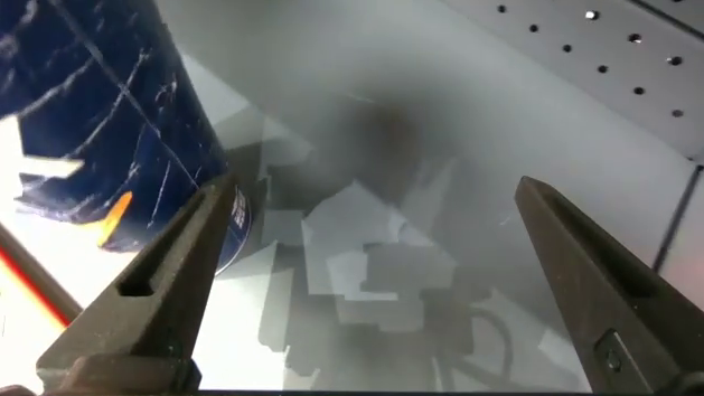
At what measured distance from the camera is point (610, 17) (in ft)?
0.773

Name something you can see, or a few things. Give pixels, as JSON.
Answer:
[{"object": "blue can", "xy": [96, 130]}]

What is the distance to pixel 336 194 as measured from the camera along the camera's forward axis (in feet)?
0.699

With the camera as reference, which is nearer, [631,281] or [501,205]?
[631,281]

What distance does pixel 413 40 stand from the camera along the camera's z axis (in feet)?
0.906

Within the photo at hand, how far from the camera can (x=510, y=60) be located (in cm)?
28.2

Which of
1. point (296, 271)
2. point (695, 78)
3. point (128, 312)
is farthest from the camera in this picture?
point (695, 78)

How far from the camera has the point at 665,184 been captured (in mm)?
247

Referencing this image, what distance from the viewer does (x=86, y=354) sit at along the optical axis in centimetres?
6.2

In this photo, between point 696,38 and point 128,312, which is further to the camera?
point 696,38

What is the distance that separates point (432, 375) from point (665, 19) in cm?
25.2

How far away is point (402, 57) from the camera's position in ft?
0.876

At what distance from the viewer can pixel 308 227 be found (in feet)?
0.664

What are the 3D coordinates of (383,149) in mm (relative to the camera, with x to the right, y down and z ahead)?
(20, -31, 230)

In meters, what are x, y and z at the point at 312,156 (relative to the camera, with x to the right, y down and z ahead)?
(-0.024, -0.025, 0.222)

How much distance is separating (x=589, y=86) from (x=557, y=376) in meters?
0.210

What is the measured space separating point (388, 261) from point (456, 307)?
43 mm

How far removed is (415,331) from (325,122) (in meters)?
0.135
